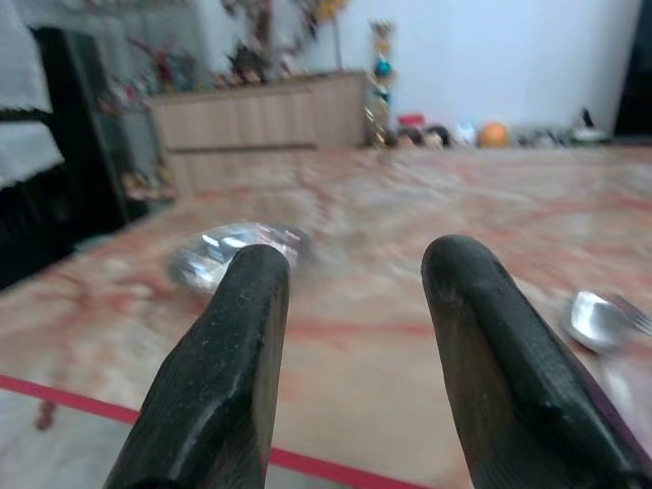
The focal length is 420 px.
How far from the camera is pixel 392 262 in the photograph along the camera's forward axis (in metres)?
0.470

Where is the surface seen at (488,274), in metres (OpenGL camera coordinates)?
(0.031, -0.006, -0.081)

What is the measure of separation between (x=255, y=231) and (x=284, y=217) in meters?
0.170

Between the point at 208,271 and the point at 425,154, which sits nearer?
the point at 208,271

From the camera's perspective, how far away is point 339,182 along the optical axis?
0.789 meters

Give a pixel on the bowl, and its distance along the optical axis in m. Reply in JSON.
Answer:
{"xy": [212, 259], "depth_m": 0.452}

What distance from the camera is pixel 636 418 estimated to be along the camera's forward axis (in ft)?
0.845

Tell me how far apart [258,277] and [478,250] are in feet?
0.160

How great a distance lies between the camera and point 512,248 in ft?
1.575

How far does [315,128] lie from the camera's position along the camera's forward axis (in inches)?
45.73

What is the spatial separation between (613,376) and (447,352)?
27.0cm

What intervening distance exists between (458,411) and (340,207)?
0.575 meters

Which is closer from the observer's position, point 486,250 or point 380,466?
point 486,250

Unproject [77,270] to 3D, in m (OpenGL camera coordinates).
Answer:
(-0.319, -0.032, -0.523)

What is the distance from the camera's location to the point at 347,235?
54.7 centimetres

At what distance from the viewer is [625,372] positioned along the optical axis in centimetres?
29.2

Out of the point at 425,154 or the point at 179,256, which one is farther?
the point at 425,154

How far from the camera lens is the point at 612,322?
32.1 cm

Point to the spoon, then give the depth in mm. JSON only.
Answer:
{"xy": [595, 317], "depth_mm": 325}
